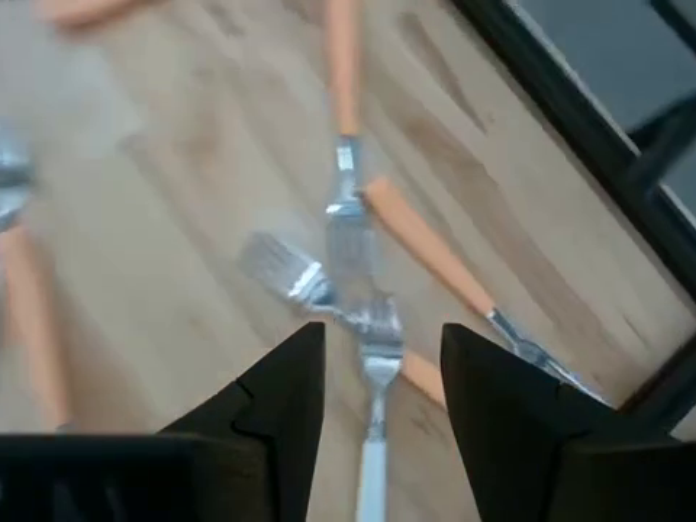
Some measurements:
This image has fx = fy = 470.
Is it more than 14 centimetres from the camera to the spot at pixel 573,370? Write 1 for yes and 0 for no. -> 1
